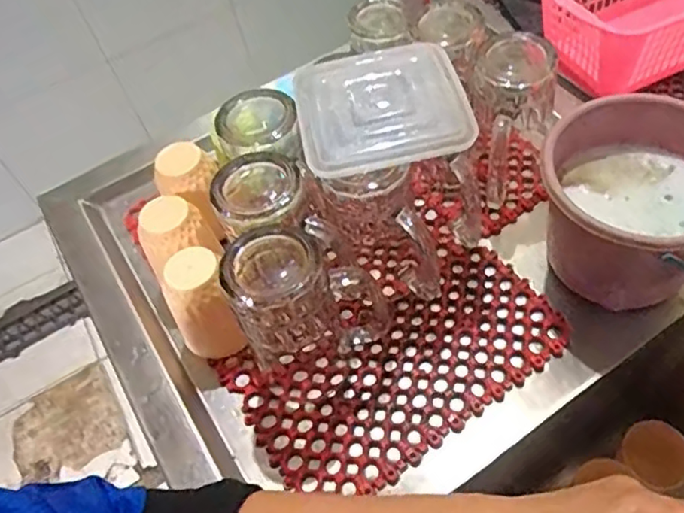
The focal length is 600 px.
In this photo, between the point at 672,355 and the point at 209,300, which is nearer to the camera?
the point at 209,300

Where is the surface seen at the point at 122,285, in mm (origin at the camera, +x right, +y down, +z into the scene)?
(-227, 30, 645)

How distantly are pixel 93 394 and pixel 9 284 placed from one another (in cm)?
63.4

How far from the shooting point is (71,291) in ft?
6.12

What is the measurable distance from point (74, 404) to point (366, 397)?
132.3 cm

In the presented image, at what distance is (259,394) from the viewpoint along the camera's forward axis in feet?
1.88

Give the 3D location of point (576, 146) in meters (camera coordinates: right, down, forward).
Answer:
(0.229, -0.108, 0.576)

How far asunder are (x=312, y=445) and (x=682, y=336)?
0.40m

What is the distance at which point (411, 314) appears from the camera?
23.58 inches

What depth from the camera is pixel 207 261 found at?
53.7 cm

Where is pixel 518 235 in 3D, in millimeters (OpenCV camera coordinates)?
(193, -23, 645)

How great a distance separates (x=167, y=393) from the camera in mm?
563

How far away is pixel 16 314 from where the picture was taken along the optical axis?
1841 mm

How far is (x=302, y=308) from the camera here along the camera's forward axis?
17.73 inches

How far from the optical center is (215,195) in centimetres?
52.3

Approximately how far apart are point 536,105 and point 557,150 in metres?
0.05

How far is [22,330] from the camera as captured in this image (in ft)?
5.97

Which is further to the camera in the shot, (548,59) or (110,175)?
(110,175)

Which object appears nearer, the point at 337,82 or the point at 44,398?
the point at 337,82

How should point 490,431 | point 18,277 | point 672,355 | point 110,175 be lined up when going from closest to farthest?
point 490,431
point 672,355
point 110,175
point 18,277

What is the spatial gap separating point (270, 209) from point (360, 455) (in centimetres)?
22.6

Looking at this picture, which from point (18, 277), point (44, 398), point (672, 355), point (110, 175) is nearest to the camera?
point (672, 355)

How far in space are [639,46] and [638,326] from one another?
318mm
